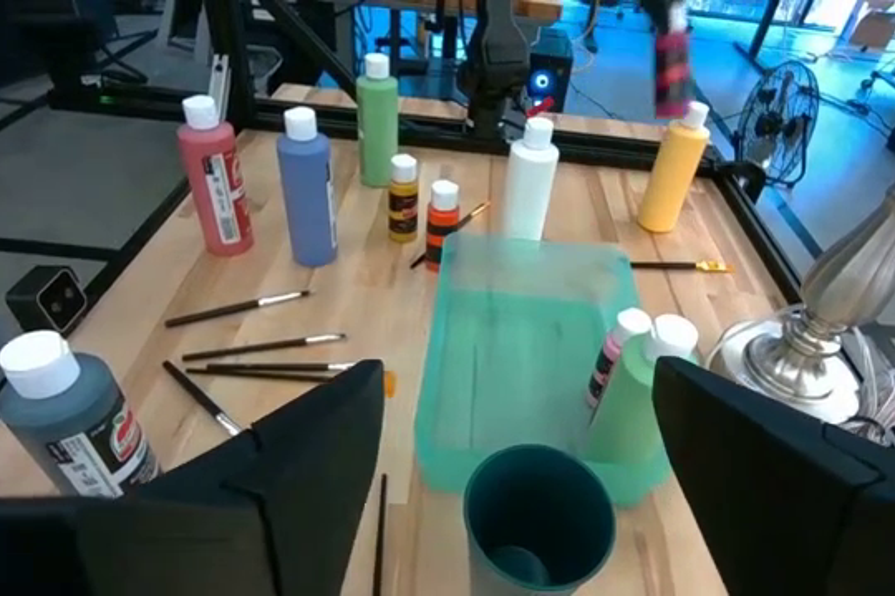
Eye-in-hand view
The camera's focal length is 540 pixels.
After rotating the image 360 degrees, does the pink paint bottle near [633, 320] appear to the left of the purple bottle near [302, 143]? no
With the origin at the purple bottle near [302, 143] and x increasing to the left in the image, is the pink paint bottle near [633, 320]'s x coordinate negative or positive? negative
